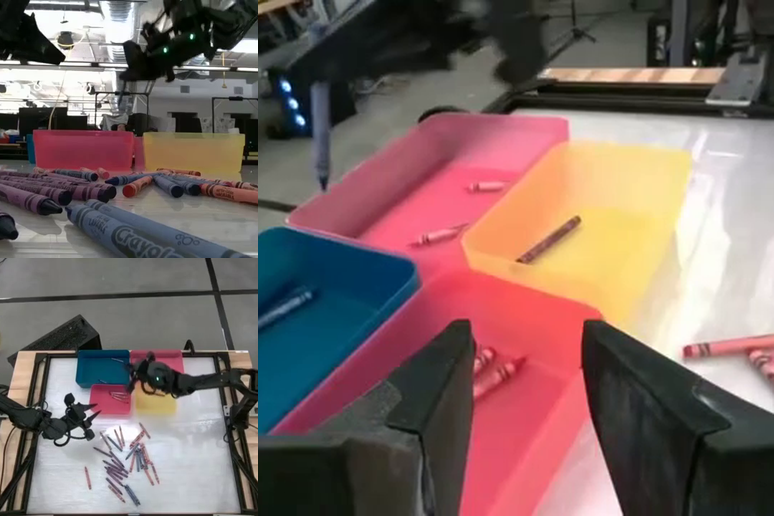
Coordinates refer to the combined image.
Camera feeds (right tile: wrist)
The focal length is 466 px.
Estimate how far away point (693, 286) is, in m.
0.375
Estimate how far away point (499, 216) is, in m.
0.408
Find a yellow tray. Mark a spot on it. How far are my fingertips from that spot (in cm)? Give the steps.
Where the fingertips would meet: pixel (527, 344), depth ≈ 11.0 cm
Yellow tray: pixel (595, 215), depth ≈ 46.5 cm
Forward = object depth - fingertip depth = 46.5 - 11.0 = 35.5 cm
Right of the fingertips ≈ 10.1 cm
Down from the fingertips ≈ -6.7 cm
Total distance = √(forward² + right² + down²) = √(35.5² + 10.1² + (-6.7)²) = 37.5 cm
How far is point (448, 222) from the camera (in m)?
0.517
